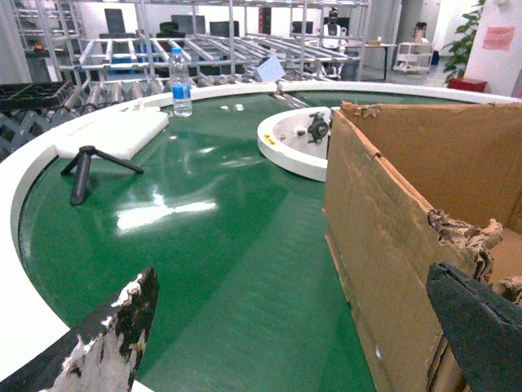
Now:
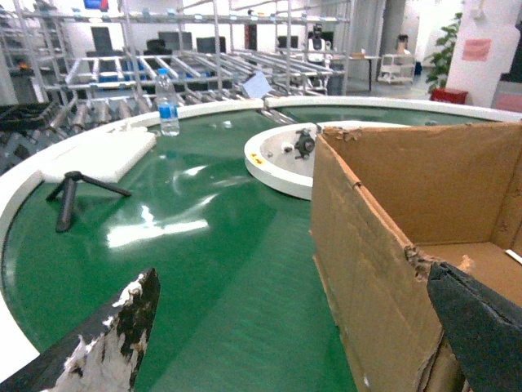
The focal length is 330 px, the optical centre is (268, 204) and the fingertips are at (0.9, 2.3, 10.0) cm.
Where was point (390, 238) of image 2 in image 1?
[412, 204]
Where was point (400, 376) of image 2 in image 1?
[416, 343]
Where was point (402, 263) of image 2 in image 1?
[424, 228]
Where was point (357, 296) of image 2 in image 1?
[372, 268]
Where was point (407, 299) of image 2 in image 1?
[428, 264]
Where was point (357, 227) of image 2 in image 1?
[375, 198]
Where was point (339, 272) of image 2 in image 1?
[353, 247]
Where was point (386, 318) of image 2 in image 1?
[403, 287]
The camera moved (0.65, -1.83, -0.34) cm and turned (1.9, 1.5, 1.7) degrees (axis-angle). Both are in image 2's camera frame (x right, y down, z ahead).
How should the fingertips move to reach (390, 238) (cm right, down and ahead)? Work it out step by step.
Match in image 1: (412, 204)
Lens distortion: small
Corrected for the turn = (412, 204) rotated by (-1.9, -1.5, -1.7) degrees = (402, 211)
Disparity in y = 211 − 238 = -27 px
Pixels from centre = 211 − 204 = 7 px
Depth = (focal length × move down − pixels from centre × move ahead) / disparity = (330 × (-1.83) − 7 × (-0.34)) / (-27) = (-603.9 − (-2.38)) / (-27) = -601.52 / (-27) = 22.3 cm
Right of the camera = (x − centre x) × depth / focal length = (390 − 268) × 22.3 / 330 = 8.2 cm
Down from the camera = (y − centre y) × depth / focal length = (238 − 204) × 22.3 / 330 = 2.3 cm
Offset = (right, down, depth) − fingertips = (8.2, 2.3, 22.3) − (0.9, 2.3, 10.0) = (7.3, 0.0, 12.3) cm
Between the fingers? no
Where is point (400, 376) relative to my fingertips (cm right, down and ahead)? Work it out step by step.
Match in image 1: (416, 343)
Lens distortion: small
Corrected for the turn = (416, 343) rotated by (-1.9, -1.5, -1.7) degrees = (412, 350)
Disparity in y = 350 − 376 = -26 px
Pixels from centre = 350 − 204 = 146 px
Depth = (focal length × move down − pixels from centre × move ahead) / disparity = (330 × (-1.83) − 146 × (-0.34)) / (-26) = (-603.9 − (-49.64)) / (-26) = -554.26 / (-26) = 21.3 cm
Right of the camera = (x − centre x) × depth / focal length = (400 − 268) × 21.3 / 330 = 8.5 cm
Down from the camera = (y − centre y) × depth / focal length = (376 − 204) × 21.3 / 330 = 11.1 cm
Offset = (right, down, depth) − fingertips = (8.5, 11.1, 21.3) − (0.9, 2.3, 10.0) = (7.6, 8.8, 11.3) cm
Between the fingers? no
